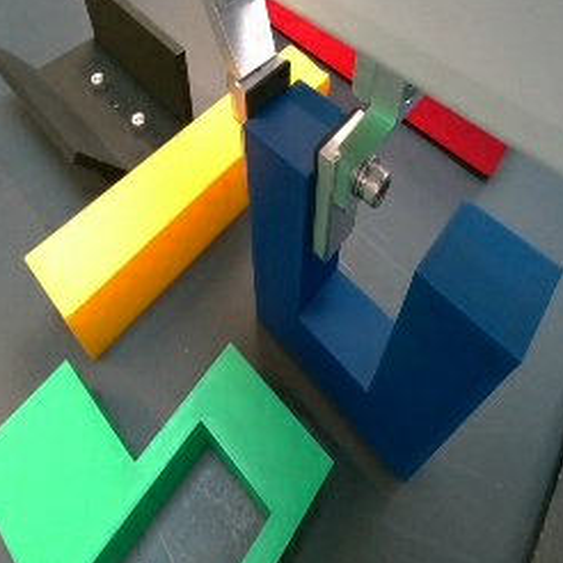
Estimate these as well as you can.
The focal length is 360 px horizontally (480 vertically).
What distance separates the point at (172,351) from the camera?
195 mm

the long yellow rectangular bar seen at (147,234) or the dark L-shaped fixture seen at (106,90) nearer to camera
the long yellow rectangular bar

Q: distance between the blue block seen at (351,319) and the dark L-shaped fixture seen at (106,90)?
228 mm

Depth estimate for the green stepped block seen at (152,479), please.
141 mm

